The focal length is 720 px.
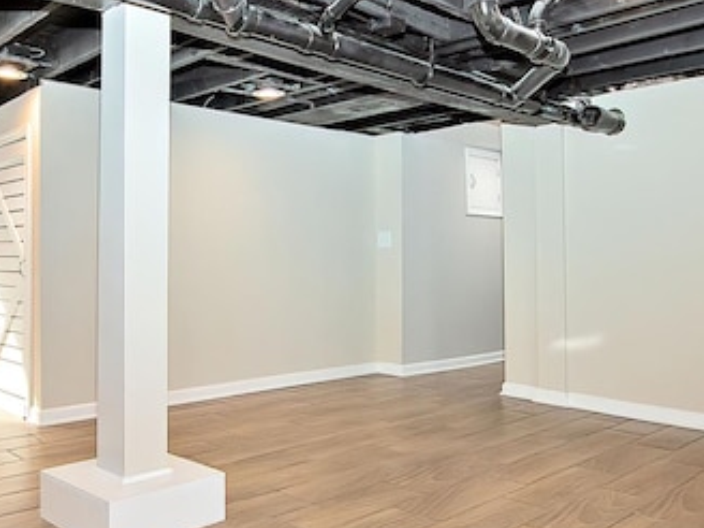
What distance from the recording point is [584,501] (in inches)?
125

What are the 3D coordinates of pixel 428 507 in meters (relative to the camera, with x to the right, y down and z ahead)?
(0.31, 1.02, 3.02)

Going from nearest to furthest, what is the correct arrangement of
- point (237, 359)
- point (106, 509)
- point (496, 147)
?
point (106, 509)
point (237, 359)
point (496, 147)

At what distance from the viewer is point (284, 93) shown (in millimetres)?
5048

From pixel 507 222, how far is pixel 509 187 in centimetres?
26

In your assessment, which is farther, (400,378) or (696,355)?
(400,378)

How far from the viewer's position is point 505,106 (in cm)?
436

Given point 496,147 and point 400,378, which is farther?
point 496,147

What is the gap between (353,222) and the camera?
6339mm

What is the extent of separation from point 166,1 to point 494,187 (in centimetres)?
533

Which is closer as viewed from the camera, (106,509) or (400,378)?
(106,509)

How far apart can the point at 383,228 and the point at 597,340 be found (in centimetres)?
213

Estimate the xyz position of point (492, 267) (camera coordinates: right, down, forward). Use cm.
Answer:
(136, 4, 737)

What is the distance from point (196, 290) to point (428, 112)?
2428mm

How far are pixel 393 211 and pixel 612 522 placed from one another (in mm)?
3860

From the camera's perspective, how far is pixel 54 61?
4.12 meters

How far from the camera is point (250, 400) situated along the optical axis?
5171 millimetres

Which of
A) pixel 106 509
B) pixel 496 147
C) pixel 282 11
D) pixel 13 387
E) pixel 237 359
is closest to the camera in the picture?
pixel 106 509

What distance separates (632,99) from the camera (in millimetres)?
5028

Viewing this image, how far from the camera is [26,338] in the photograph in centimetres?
437

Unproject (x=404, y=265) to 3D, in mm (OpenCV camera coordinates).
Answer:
(438, 15, 6409)

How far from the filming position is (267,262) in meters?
5.63

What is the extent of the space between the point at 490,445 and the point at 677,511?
1.15 metres
